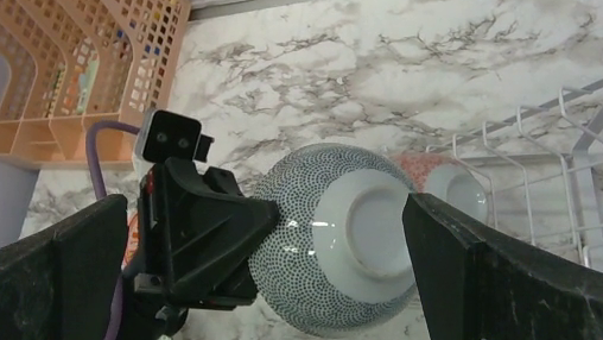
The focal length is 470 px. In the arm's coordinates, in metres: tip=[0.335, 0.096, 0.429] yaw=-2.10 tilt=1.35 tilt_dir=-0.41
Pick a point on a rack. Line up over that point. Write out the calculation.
Rack: at (571, 170)
Going straight down, the gripper lands at: (363, 257)
Gap right in the picture ~ 0.139 m
Gap up in the picture ~ 0.128 m
Picture right, in the arm's axes = (cos(yaw), sin(yaw)) = (cos(-2.10), sin(-2.10)) = (-0.505, -0.863)
Picture up, in the arm's axes = (-sin(yaw), cos(yaw)) = (0.863, -0.505)
Move = gap right * picture right + gap up * picture up = 0.139 * (-0.505, -0.863) + 0.128 * (0.863, -0.505) = (0.040, -0.185) m
New position = tip + move = (0.335, 0.096) + (0.040, -0.185) = (0.375, -0.089) m
Length of the move = sqrt(0.040**2 + (-0.185)**2) = 0.189 m
Already lined up (within 0.02 m)? 0.189 >= 0.02, so no
